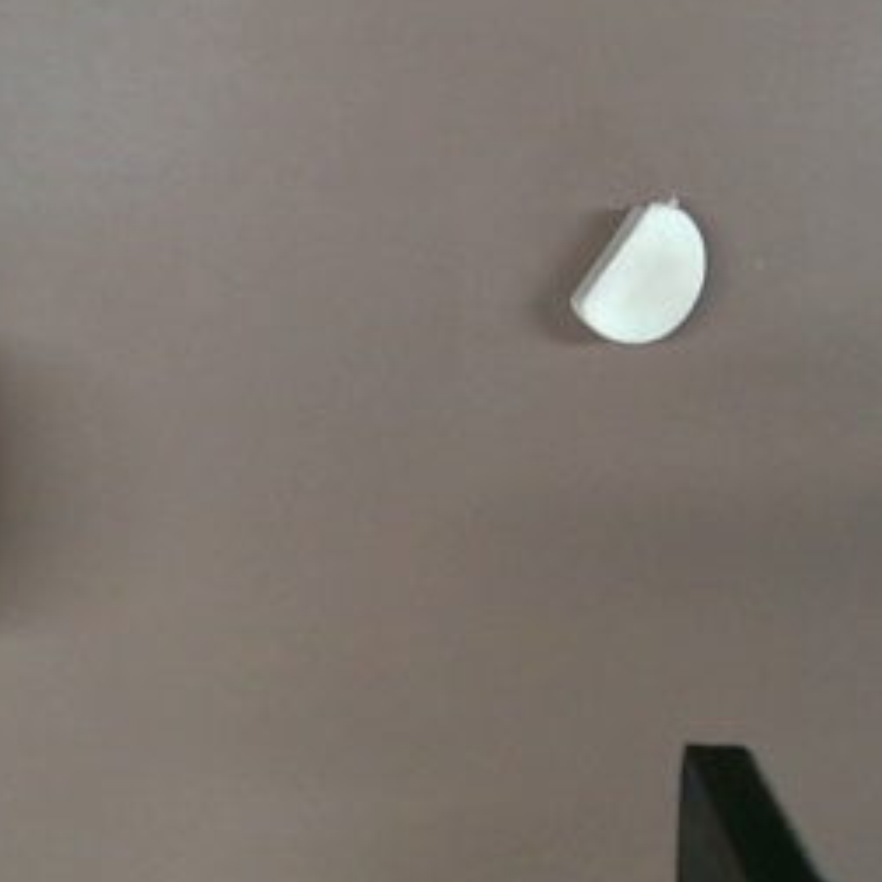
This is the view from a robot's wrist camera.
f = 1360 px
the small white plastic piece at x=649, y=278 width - 2 in
